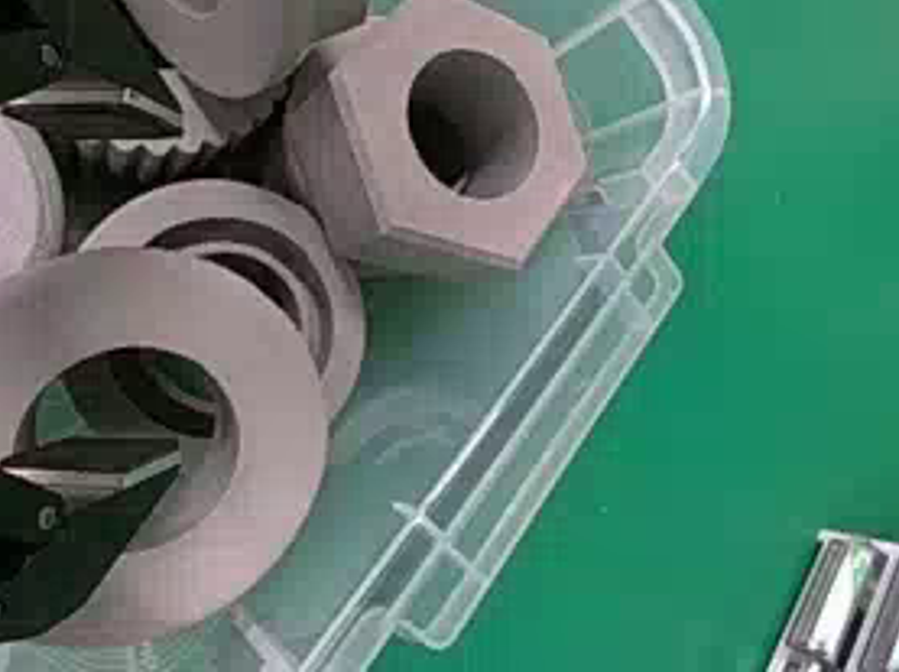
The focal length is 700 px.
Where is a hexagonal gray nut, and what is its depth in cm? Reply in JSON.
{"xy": [404, 196], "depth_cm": 21.5}
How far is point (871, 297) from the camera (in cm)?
51.0
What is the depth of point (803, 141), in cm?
49.2
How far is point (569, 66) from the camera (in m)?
0.270
